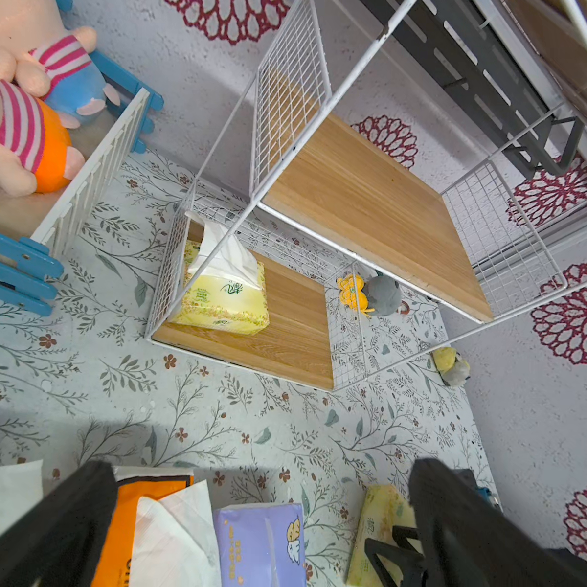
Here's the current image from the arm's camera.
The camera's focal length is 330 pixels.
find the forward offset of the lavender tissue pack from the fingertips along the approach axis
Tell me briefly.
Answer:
11.5 cm or so.
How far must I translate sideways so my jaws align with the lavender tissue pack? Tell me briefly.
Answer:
Best guess: 1.0 cm to the left.
